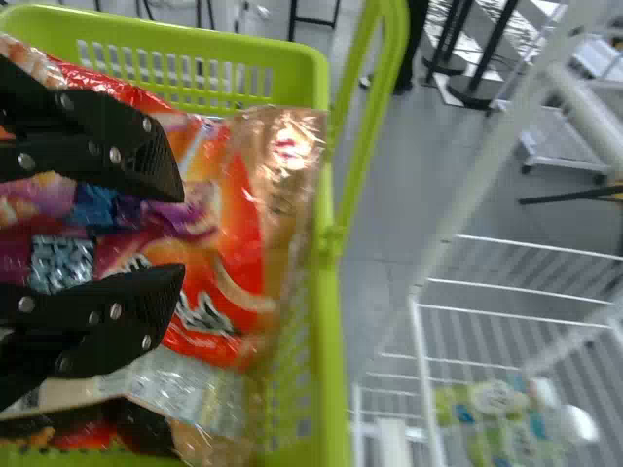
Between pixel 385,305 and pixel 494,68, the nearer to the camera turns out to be pixel 385,305.
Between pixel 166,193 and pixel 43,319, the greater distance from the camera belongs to pixel 166,193.
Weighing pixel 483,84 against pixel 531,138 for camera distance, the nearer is pixel 531,138.
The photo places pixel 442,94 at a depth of 2.10 metres.
